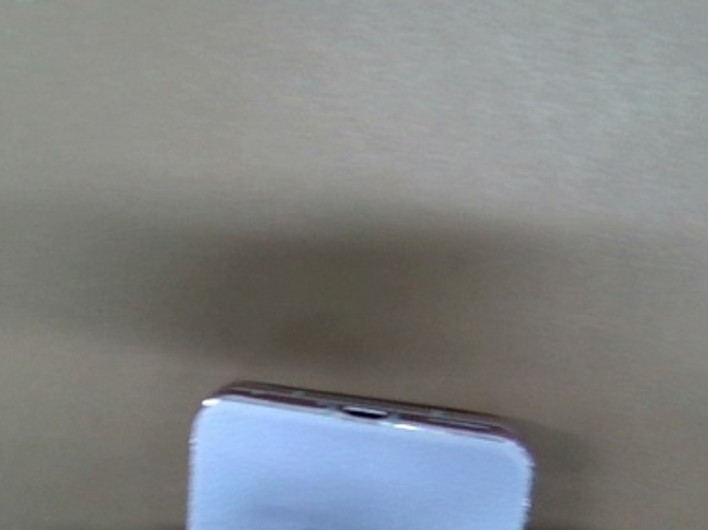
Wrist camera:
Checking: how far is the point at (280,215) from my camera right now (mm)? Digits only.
158
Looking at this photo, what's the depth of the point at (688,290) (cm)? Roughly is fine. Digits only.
15
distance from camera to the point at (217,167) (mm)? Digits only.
158
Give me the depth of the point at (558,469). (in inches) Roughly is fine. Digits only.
6
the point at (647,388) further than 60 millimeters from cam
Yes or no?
yes
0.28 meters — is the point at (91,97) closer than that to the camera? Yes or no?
yes
